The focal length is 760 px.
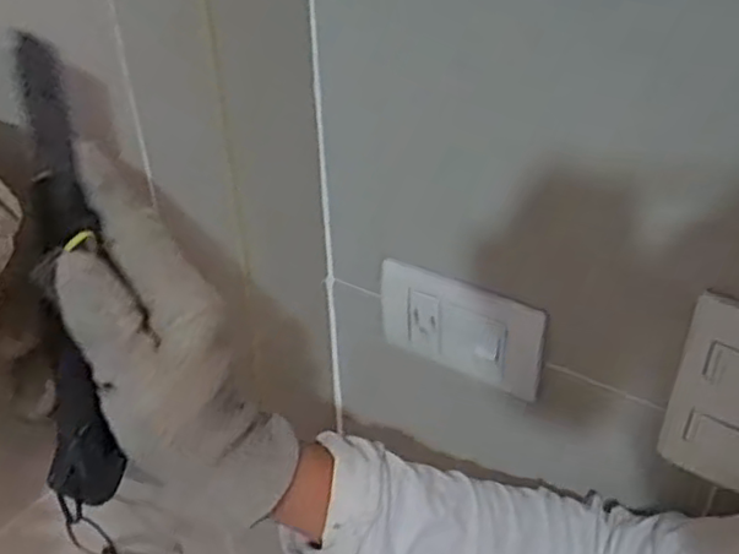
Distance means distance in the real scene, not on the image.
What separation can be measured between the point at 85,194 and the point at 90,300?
0.045 metres

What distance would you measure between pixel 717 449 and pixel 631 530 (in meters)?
0.065

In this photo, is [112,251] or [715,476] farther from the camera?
[715,476]

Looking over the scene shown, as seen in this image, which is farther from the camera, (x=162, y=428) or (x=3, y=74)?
(x=162, y=428)

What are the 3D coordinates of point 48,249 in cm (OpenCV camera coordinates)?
(-13.1, -1.1, 31.8)

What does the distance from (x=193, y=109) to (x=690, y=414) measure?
30.5cm

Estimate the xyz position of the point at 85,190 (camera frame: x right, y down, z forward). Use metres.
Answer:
(-0.116, -0.035, 0.320)

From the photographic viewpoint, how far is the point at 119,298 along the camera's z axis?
1.039 feet

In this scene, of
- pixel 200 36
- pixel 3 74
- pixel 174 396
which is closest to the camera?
pixel 3 74

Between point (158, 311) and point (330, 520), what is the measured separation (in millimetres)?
134

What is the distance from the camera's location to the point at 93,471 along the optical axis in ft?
1.168

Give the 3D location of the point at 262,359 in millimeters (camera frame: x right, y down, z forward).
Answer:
(-70, 54, 503)

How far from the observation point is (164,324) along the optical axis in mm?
331

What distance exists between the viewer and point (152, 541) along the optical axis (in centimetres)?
41.3

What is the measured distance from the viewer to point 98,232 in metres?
0.325

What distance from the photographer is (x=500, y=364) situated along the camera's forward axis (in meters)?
0.466

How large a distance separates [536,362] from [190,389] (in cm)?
21.7

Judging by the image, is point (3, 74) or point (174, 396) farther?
point (174, 396)

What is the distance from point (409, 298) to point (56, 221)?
0.772ft

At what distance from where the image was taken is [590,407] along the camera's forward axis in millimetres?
447

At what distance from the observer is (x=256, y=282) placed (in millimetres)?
480

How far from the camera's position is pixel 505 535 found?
40.0 cm

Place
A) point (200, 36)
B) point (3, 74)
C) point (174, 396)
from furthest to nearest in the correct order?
point (200, 36), point (174, 396), point (3, 74)
